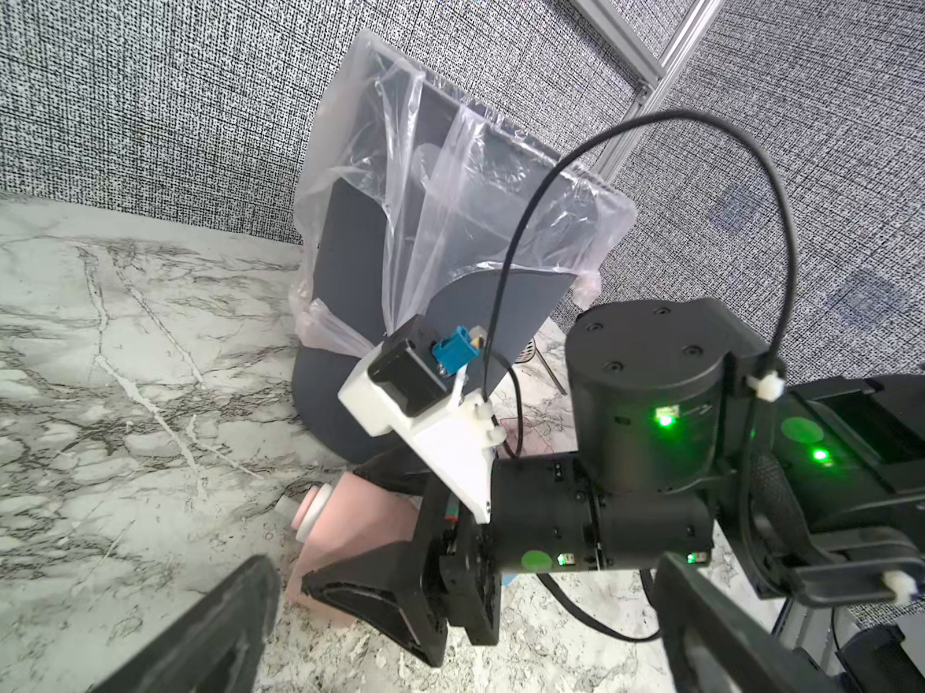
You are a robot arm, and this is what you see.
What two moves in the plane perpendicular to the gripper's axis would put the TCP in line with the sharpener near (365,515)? It's 2.2 inches to the left and 4.0 inches down.
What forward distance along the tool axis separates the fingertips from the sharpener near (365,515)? 4.2 inches in the pointing direction.
